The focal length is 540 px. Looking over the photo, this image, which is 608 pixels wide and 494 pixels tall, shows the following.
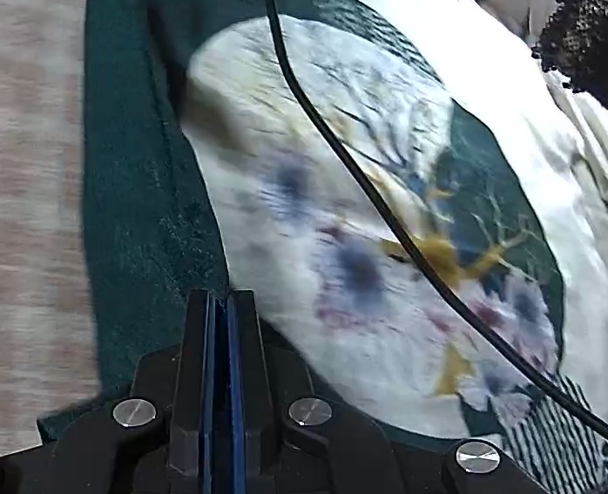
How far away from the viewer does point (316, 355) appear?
0.206 m

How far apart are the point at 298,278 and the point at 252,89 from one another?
0.103 meters

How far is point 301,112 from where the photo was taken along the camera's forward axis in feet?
0.889

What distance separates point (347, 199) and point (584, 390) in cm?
20.7

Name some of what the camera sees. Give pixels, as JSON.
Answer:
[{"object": "dark green garment", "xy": [145, 112]}, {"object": "black cable", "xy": [341, 152]}]

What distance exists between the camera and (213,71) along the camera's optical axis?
25.3cm

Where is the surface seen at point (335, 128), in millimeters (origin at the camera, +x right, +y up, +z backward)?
(18, 63, -285)

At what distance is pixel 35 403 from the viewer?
14.5 centimetres

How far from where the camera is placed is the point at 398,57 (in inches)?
14.97

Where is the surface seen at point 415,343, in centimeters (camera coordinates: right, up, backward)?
(5.1, -4.4, -23.9)

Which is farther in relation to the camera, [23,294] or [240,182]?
[240,182]

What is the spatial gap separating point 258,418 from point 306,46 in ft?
0.906

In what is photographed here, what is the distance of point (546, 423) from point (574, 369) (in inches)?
2.43

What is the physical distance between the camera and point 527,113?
1.630 feet

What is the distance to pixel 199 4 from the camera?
10.94 inches

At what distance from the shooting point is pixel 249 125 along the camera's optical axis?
0.798 feet
